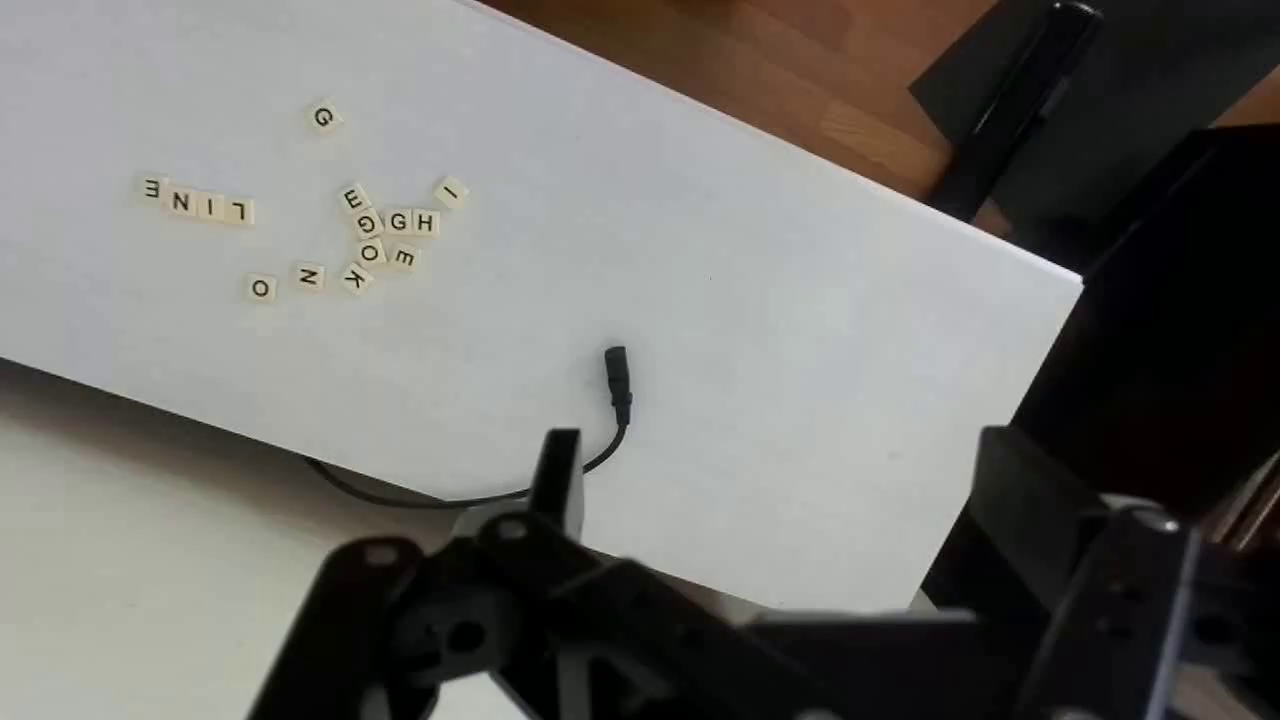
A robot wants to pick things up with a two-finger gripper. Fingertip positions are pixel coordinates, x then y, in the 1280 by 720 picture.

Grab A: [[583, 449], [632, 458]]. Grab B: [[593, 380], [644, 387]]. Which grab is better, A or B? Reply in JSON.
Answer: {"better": "B", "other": "off_balance"}

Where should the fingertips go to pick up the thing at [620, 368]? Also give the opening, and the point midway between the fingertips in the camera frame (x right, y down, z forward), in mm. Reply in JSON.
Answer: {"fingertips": [[595, 404], [642, 406]], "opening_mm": 38, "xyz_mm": [-20, 32, 583]}

